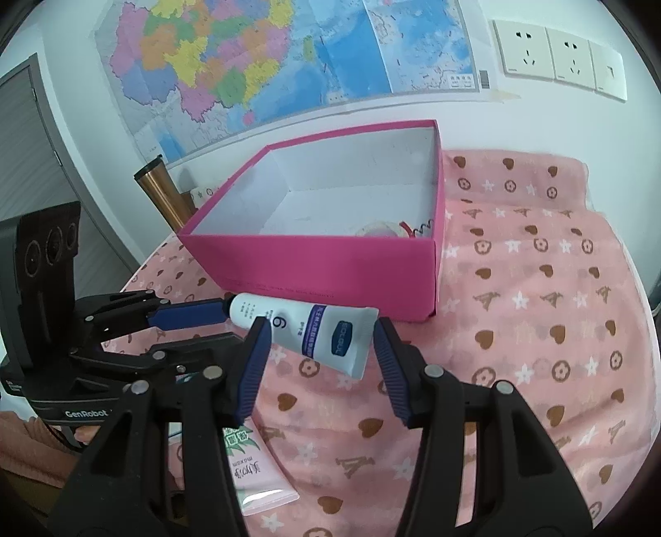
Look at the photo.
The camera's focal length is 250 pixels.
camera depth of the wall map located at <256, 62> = 33 cm
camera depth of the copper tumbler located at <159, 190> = 49 cm
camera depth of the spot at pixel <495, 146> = 29 cm
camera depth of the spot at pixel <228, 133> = 47 cm
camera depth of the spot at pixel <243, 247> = 23 cm
